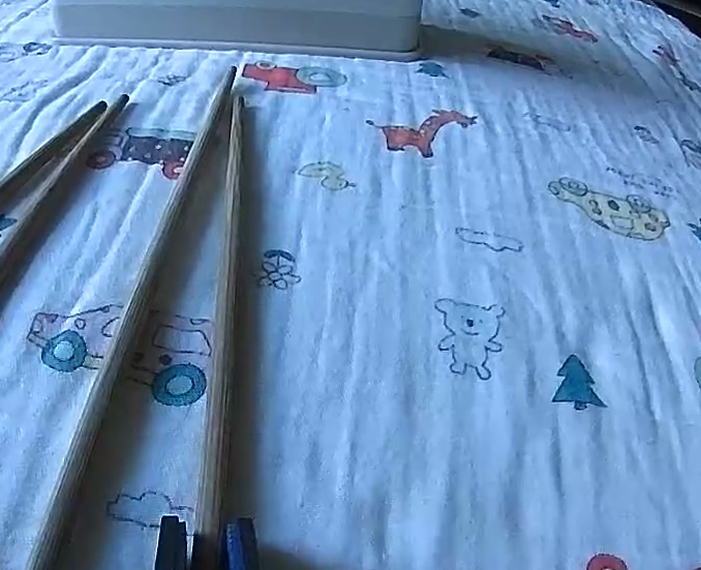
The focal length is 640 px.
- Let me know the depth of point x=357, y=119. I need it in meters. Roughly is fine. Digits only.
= 0.25
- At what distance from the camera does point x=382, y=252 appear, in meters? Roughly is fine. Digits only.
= 0.19
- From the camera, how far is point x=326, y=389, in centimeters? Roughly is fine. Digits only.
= 15
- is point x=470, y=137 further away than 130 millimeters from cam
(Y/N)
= Y
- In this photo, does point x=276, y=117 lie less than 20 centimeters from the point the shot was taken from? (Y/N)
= N
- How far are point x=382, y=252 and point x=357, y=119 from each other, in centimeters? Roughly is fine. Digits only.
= 8
